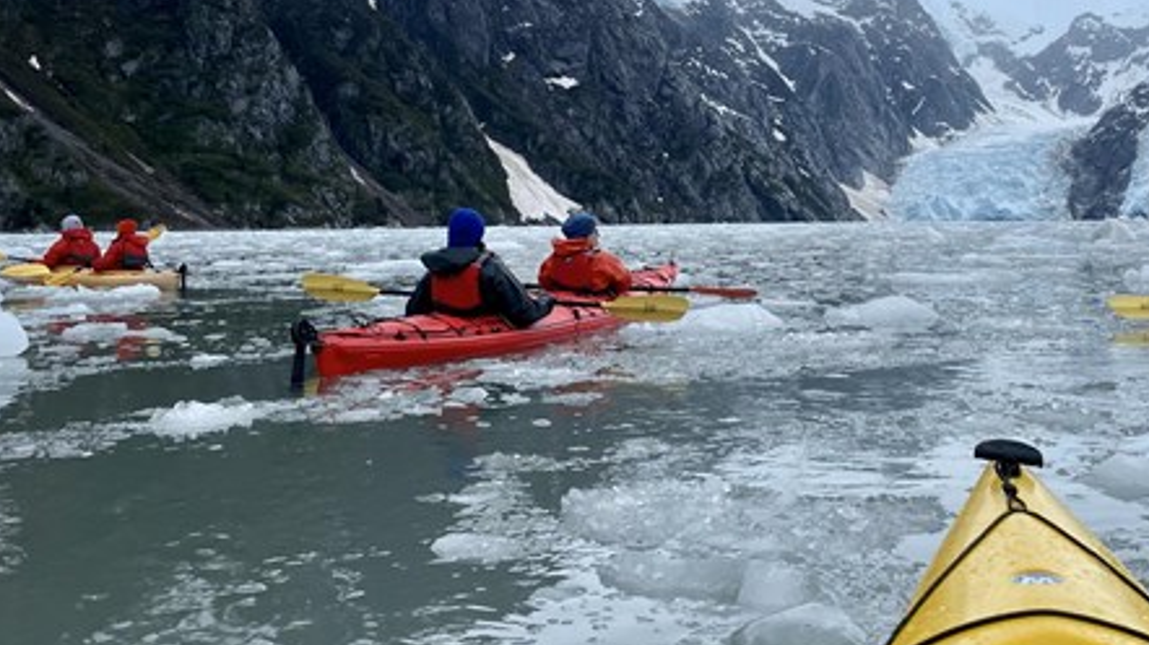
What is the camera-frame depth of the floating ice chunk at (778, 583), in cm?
520.7
